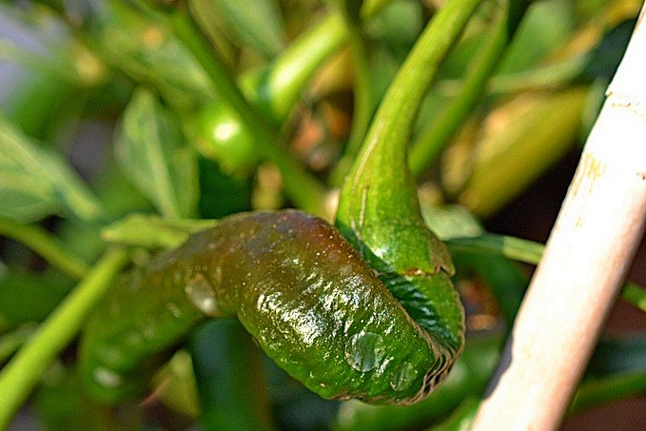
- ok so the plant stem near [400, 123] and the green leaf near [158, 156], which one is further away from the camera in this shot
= green leaf
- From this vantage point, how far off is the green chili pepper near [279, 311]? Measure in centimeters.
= 18
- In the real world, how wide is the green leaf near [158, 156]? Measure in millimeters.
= 14
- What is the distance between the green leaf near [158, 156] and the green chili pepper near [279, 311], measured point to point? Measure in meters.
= 0.10
